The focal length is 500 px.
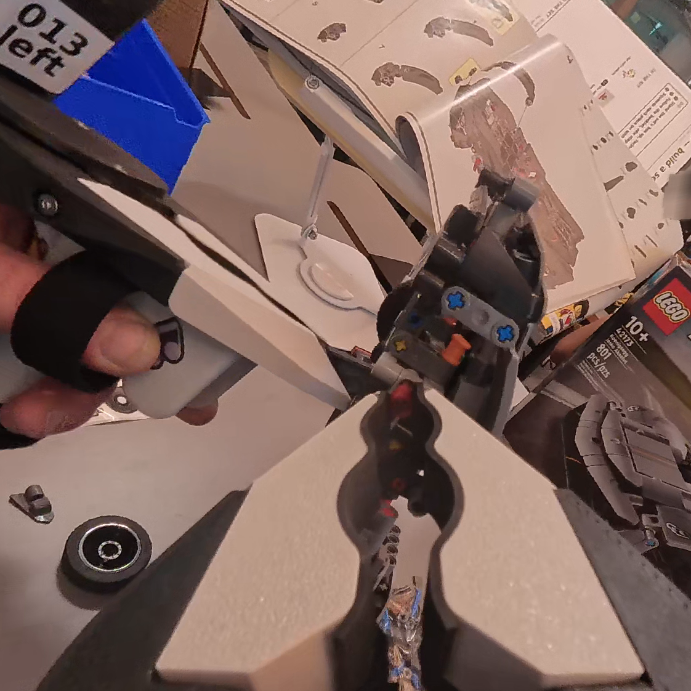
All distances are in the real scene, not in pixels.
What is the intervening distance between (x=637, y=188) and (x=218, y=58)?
948 mm

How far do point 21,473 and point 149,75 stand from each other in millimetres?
463

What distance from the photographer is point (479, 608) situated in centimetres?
6.4

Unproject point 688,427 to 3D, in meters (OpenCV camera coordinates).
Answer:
(0.327, 0.080, 0.431)

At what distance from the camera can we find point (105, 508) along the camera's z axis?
1.014 ft

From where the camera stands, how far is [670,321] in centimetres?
46.0

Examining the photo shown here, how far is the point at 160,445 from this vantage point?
1.186 ft

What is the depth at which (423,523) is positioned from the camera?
1.384 feet

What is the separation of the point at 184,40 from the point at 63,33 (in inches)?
34.53

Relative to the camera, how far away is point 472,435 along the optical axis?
10.6cm

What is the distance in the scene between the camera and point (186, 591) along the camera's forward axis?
71 mm

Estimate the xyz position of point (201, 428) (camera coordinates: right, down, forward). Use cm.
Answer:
(-10.8, 7.0, 38.8)

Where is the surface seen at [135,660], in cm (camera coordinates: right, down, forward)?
(-2.7, 4.1, 6.1)

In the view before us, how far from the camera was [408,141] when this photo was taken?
0.487 m

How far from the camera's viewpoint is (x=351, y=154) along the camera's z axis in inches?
20.68
